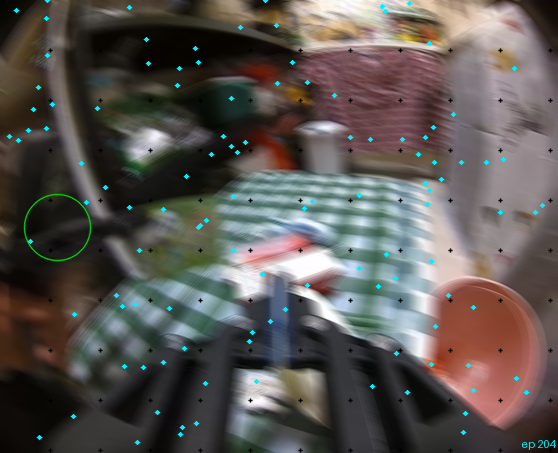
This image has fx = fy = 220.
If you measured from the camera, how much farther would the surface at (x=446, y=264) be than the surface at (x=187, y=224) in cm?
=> 33.9
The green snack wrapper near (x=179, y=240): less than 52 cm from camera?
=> yes
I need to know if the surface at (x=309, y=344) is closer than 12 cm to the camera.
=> yes
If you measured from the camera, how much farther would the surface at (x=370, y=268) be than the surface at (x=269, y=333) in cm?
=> 19.9
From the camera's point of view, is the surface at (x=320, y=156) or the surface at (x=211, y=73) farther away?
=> surface at (x=320, y=156)
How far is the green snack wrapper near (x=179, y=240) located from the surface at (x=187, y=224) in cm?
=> 2.3
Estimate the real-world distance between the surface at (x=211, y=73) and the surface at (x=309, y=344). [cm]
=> 104.3
